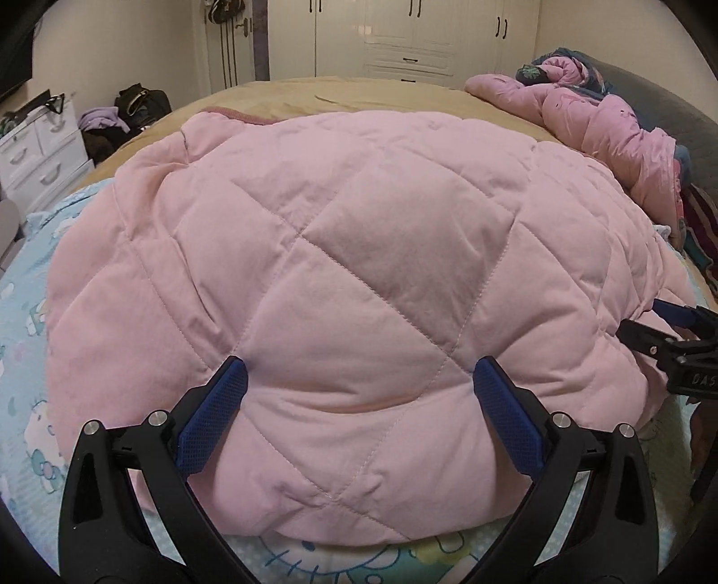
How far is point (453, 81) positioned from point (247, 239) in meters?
2.645

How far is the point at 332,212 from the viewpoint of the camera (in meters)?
0.117

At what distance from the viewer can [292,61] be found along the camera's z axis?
169.5 cm

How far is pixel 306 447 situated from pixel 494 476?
2.85 inches

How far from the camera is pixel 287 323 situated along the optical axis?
4.14 inches

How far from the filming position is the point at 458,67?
173.8 centimetres

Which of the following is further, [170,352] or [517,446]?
[170,352]

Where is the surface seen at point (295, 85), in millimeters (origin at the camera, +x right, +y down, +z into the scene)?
(-275, -866, 943)

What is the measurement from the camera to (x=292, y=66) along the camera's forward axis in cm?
172.8

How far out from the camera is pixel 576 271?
108 mm

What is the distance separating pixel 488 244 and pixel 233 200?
12.8 cm

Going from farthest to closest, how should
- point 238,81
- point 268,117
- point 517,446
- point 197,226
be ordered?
1. point 238,81
2. point 268,117
3. point 197,226
4. point 517,446

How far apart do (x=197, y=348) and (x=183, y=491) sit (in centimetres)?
8.0

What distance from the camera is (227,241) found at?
4.67 inches

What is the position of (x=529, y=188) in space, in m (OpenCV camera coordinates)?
(0.100, -0.057, 0.134)

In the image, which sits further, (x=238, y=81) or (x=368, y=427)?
(x=238, y=81)

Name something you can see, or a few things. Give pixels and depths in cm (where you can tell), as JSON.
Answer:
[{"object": "grey headboard", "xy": [663, 107]}, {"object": "tan bedspread", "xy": [340, 94], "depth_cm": 76.8}]

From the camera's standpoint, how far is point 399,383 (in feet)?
0.329
